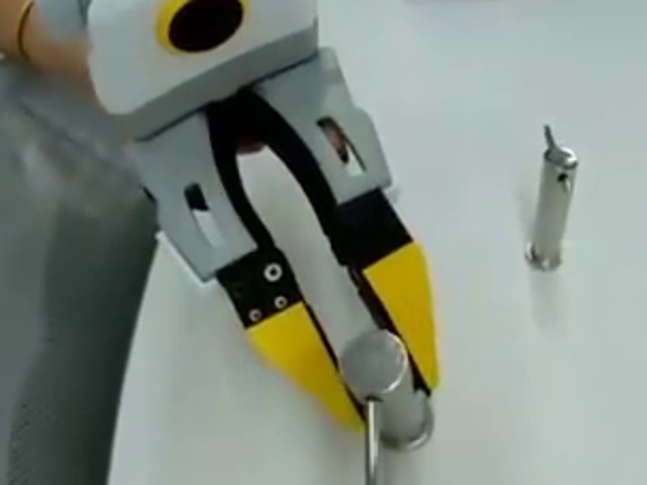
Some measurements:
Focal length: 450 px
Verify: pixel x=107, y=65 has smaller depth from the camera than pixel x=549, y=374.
Yes.
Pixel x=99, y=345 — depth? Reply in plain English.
Approximately 10.4 inches.
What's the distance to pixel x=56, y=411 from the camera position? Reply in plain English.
8.9 inches.
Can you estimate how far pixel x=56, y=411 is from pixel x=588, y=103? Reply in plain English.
Best guess: 15.2 inches.
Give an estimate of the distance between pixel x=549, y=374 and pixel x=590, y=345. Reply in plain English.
I'd say 0.9 inches.
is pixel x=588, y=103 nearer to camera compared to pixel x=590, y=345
No.
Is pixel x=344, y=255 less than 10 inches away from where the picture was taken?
Yes.
